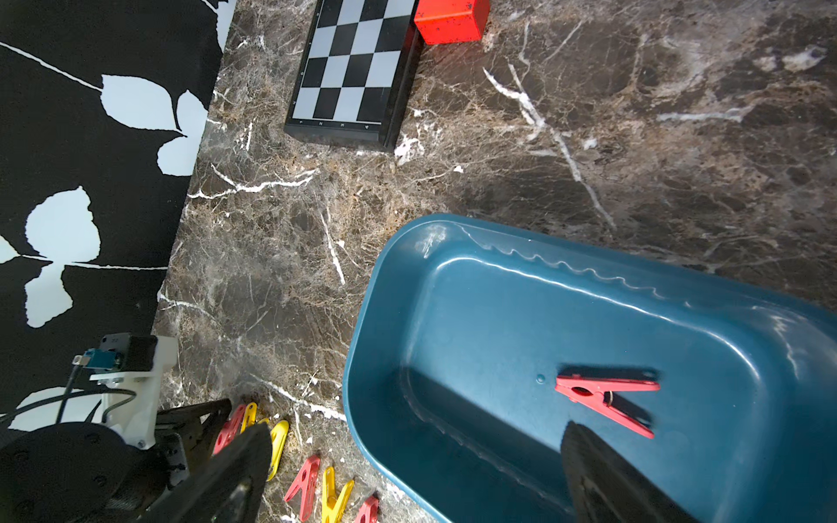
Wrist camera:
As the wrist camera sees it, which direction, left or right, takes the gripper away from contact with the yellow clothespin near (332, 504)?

right

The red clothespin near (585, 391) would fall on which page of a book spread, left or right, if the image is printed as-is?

right

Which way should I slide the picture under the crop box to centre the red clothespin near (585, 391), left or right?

left

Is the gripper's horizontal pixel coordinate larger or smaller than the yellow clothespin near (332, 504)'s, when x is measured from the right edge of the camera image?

smaller

